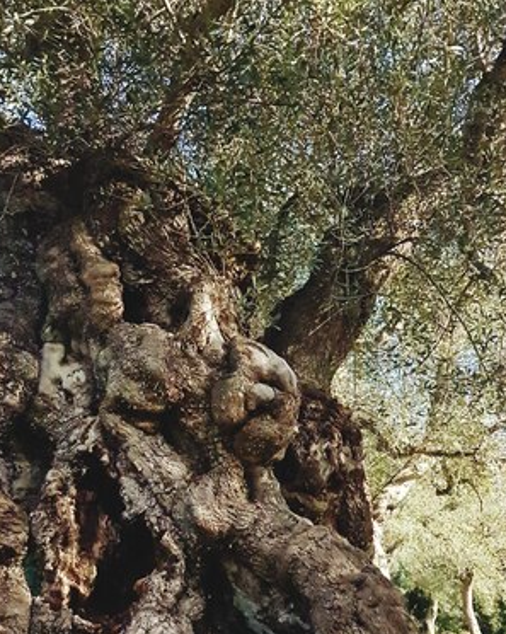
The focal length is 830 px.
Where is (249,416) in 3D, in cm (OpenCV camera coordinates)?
(-2, 69, 577)

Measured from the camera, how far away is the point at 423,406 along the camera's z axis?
15070 mm

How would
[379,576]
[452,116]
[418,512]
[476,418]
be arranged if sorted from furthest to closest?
[418,512], [476,418], [452,116], [379,576]

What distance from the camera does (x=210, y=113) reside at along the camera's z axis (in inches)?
271

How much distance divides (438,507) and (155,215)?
26.1m

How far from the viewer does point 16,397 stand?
6328 mm

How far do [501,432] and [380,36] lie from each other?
11.6m

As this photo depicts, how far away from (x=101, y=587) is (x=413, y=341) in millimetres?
4977

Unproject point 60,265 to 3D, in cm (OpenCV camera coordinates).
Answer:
(-164, -44, 714)

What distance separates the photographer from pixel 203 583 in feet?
17.9

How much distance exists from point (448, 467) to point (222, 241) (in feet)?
43.3

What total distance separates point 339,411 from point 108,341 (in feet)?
7.05

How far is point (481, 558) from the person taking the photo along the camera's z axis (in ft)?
110

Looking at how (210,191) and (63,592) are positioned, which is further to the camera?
(210,191)

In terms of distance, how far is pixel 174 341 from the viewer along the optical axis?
6.29m

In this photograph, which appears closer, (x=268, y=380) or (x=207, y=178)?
(x=268, y=380)

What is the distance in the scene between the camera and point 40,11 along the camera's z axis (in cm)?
600

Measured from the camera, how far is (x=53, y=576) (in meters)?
5.29

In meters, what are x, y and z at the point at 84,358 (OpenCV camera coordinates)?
(-1.35, 0.34, 6.63)

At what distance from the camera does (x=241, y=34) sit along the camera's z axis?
21.7ft

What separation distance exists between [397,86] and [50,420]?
3703 mm

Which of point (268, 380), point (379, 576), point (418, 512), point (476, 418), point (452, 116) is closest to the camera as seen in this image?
point (379, 576)

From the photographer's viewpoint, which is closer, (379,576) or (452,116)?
(379,576)
